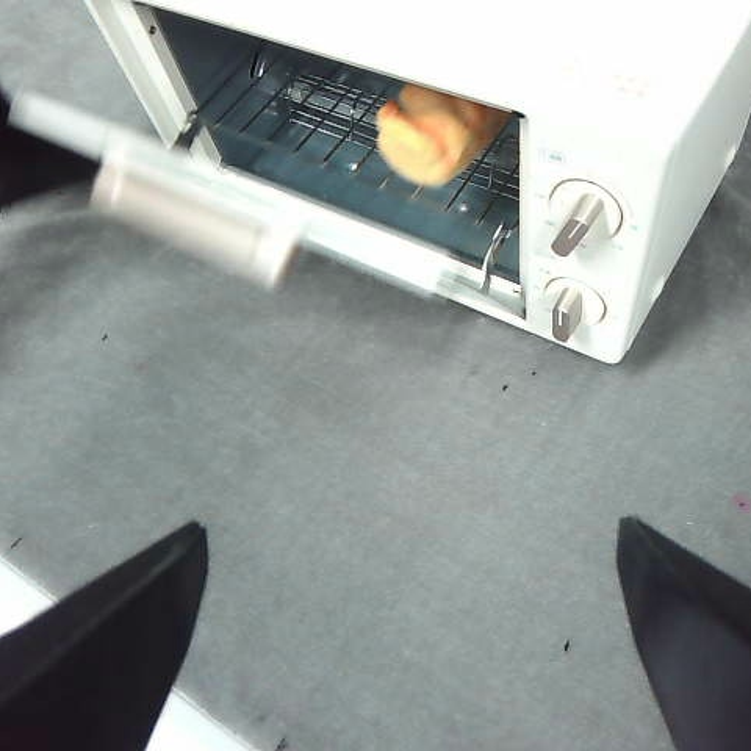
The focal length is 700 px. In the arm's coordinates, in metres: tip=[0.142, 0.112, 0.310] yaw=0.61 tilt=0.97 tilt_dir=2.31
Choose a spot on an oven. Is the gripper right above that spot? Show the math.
Oven: pixel (557, 235)
Where the gripper would land: (511, 746)
Offset right in the image ≈ 0.045 m
Offset up in the image ≈ 0.198 m
Image right, in the arm's axes = (cos(yaw), sin(yaw)) = (cos(0.61), sin(0.61)) = (0.820, 0.573)
Image up, in the arm's axes = (-sin(yaw), cos(yaw)) = (-0.573, 0.820)
Move = offset right × image right + offset up × image up = 0.045 × (0.820, 0.573) + 0.198 × (-0.573, 0.820) = (-0.077, 0.188) m
New position = tip + move = (0.142, 0.112) + (-0.077, 0.188) = (0.065, 0.300) m
Length of the move = √((-0.077)² + 0.188²) = 0.203 m
Lined up (within 0.02 m)? 0.203 ≥ 0.02, so no
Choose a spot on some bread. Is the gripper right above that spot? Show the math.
Bread: pixel (432, 132)
Where the gripper would land: (511, 746)
Offset right in the image ≈ -0.013 m
Offset up in the image ≈ 0.278 m
Image right, in the arm's axes = (cos(yaw), sin(yaw)) = (cos(0.61), sin(0.61)) = (0.820, 0.573)
Image up, in the arm's axes = (-sin(yaw), cos(yaw)) = (-0.573, 0.820)
Move = offset right × image right + offset up × image up = -0.013 × (0.820, 0.573) + 0.278 × (-0.573, 0.820) = (-0.170, 0.221) m
New position = tip + move = (0.142, 0.112) + (-0.170, 0.221) = (-0.028, 0.333) m
Length of the move = √((-0.170)² + 0.221²) = 0.279 m
Lined up (within 0.02 m)? 0.279 ≥ 0.02, so no
